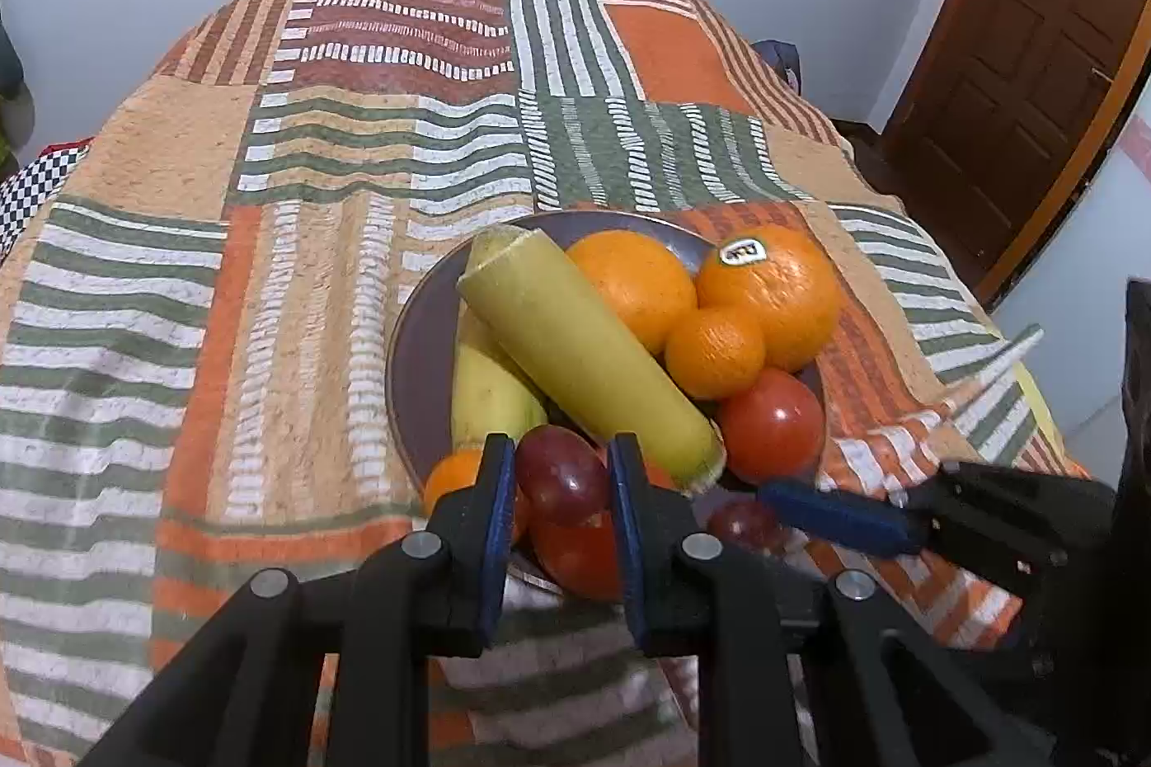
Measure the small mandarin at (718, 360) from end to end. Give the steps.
True size ≈ 3.5 cm
Edges: (696, 309), (733, 395)
Size in pixels = √((733 - 696)² + (395 - 309)²) = 94 px
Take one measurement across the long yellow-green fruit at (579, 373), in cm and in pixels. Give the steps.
True size ≈ 3.6 cm
Edges: (550, 399), (630, 331)
Size in pixels = √((630 - 550)² + (399 - 331)²) = 105 px
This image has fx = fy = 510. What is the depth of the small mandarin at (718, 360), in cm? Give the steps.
Distance = focal length × true size / size in pixels = 510 × 3.5 / 94 = 19.0 cm
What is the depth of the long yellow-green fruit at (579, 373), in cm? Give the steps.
Distance = focal length × true size / size in pixels = 510 × 3.6 / 105 = 17.5 cm
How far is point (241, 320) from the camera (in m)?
0.219
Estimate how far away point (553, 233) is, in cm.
25.5
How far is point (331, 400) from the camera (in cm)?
19.1
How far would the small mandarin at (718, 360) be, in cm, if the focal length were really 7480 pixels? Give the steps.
Distance = focal length × true size / size in pixels = 7480 × 3.5 / 94 = 278.5 cm
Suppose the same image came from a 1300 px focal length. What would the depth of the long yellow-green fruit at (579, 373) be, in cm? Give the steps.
Distance = focal length × true size / size in pixels = 1300 × 3.6 / 105 = 44.6 cm
